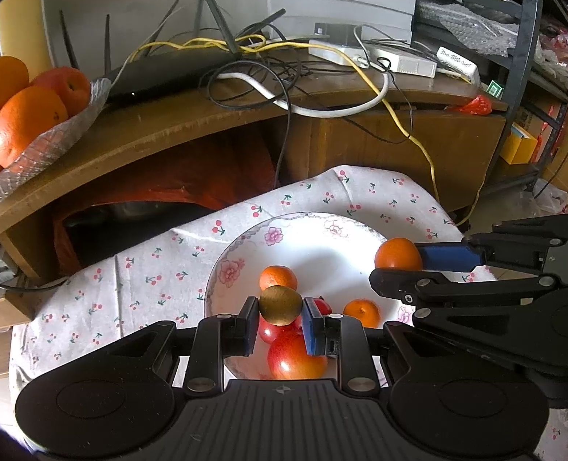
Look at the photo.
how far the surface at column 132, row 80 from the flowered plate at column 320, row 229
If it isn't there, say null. 30.4 cm.
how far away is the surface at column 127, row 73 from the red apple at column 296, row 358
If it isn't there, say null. 39.5 cm.
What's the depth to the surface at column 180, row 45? 35.1 cm.
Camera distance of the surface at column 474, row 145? 40.4 cm.
